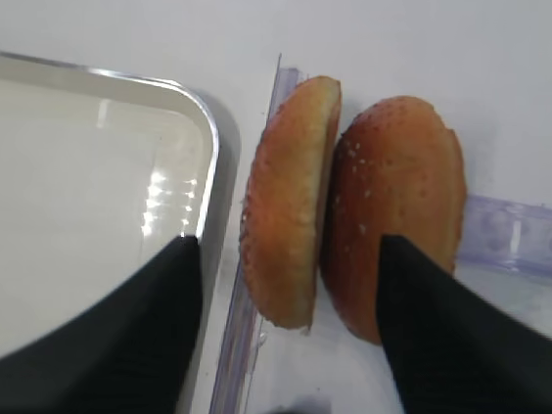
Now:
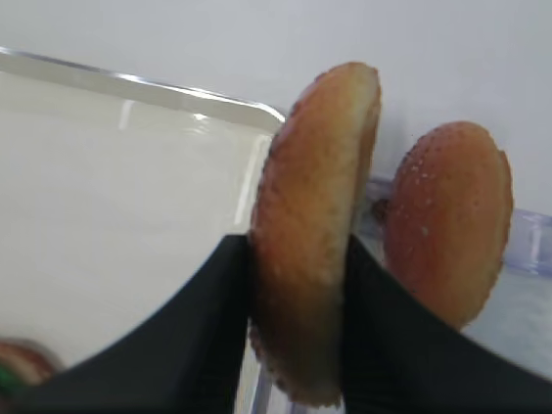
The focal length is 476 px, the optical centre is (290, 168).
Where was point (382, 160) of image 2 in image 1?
hidden
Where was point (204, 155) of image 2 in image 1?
[103, 143]
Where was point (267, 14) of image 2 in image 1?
out of view
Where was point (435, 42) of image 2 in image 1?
[367, 5]
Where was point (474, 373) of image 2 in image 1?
on the gripper
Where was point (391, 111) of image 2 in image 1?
hidden
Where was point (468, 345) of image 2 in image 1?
on the gripper
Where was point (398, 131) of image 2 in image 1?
hidden
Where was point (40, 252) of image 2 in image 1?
out of view
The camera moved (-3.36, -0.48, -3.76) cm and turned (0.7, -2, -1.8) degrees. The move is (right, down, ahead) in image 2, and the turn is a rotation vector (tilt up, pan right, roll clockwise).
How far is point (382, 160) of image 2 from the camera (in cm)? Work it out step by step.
Match in image 1: hidden, so can't triangulate
Depth by eye ≈ 27.5 cm
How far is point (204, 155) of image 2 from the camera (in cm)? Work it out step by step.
Match in image 1: (103, 143)
Lens distortion: small
Without the rotation = (103, 143) rotated by (-0.7, 2, 1.8) degrees = (123, 144)
Parallax in x = 123 - 204 = -81 px
Pixels from centre = 123 - 290 = -167 px
Depth = (focal length · move right - pixels from centre · move ahead) / parallax = (476 · (-3.36) - (-167) · (-3.76)) / (-81) = (-1599.36 - 627.92) / (-81) = -2227.28 / (-81) = 27.5 cm
